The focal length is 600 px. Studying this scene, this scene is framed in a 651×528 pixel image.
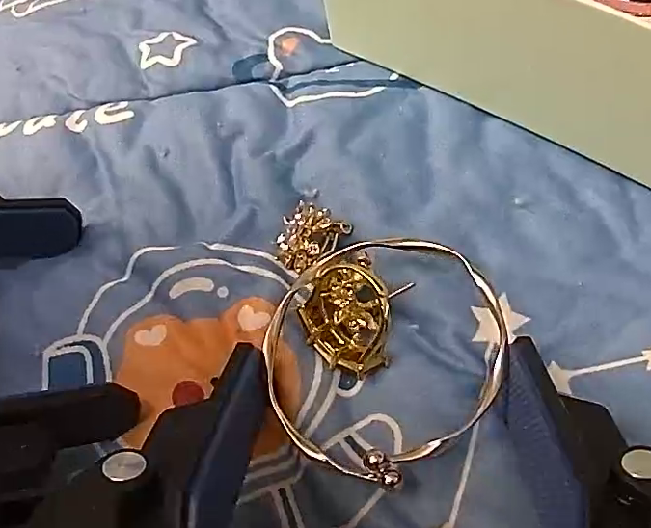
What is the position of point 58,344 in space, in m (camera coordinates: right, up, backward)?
(-0.067, -0.021, -0.137)

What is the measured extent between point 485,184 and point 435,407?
2.43 inches

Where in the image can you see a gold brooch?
(343, 312)

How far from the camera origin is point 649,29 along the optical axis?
0.348ft

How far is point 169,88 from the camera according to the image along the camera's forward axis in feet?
0.606

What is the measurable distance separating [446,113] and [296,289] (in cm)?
7.0

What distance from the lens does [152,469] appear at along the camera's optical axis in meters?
0.081

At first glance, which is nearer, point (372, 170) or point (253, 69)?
point (372, 170)

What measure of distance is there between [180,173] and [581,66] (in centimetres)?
11.1

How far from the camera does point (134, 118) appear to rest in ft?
0.587

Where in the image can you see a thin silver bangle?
(488, 312)

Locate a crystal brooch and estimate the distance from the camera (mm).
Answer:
(305, 230), 146 mm

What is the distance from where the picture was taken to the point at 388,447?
0.386ft

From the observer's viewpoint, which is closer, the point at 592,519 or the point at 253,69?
the point at 592,519

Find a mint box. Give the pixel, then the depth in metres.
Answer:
(581, 92), 0.133 metres

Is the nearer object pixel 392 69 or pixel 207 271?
pixel 207 271

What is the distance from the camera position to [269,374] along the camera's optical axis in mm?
128

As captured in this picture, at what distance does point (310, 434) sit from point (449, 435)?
0.095ft

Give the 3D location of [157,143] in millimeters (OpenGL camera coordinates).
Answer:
(-51, 36, -172)

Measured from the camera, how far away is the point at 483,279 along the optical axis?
0.445ft

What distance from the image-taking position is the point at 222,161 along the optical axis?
0.541 feet
